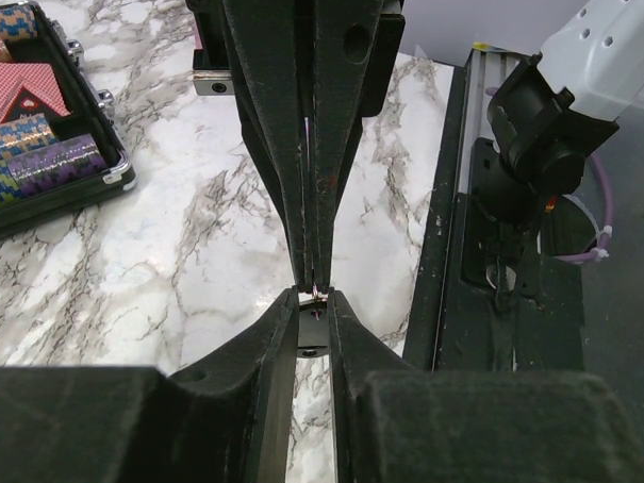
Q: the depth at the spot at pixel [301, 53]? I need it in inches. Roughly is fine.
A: 5in
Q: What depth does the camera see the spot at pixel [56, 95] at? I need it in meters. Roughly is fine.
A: 0.43m
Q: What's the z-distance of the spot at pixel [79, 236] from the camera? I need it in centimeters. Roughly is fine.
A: 36cm
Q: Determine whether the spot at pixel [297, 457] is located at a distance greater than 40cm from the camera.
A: No
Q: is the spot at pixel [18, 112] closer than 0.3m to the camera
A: No
